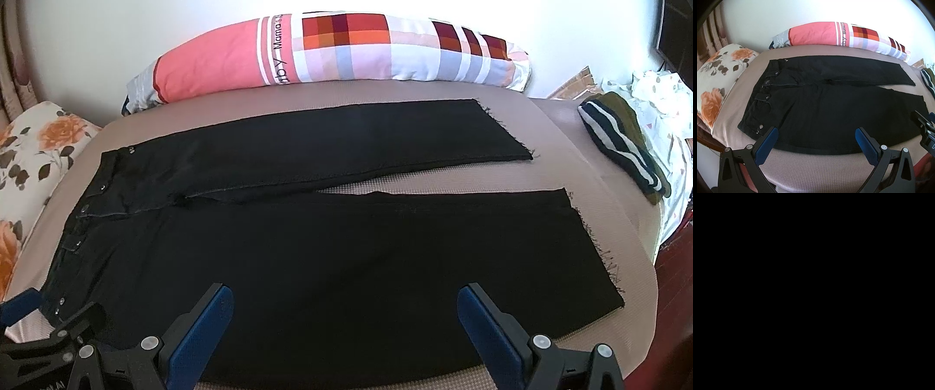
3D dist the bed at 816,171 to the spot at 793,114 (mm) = 144
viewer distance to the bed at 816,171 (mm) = 145
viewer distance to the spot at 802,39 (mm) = 469
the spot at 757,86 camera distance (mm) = 288
